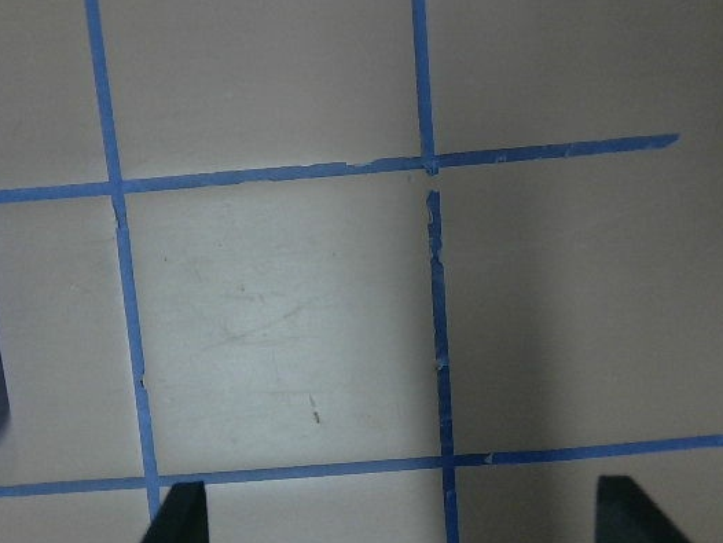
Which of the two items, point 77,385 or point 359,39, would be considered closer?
point 359,39

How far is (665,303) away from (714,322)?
0.04 m

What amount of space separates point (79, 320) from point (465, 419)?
31.6 cm

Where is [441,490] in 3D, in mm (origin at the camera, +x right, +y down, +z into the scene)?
(65, 178, 522)

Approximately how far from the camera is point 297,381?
507mm

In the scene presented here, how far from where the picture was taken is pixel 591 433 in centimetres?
51.6

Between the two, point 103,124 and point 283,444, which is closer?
point 103,124

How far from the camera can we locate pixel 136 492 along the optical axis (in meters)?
0.52

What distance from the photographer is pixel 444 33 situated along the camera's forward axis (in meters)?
0.47

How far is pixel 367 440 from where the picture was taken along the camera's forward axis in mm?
515

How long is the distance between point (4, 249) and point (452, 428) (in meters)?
0.38

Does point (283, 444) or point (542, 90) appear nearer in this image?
point (542, 90)

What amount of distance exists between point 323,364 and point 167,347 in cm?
12.5

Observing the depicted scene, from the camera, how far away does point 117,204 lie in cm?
48.5

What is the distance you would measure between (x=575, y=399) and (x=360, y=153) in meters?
0.26

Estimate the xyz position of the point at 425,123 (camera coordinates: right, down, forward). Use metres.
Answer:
(0.048, -0.111, 0.477)

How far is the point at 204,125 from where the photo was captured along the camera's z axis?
47.6 centimetres

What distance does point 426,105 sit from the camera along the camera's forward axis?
0.47 metres

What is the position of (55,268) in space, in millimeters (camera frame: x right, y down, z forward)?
(-238, -2, 491)

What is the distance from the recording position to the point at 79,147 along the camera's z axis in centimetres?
47.8

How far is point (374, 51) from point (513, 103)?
0.361 feet
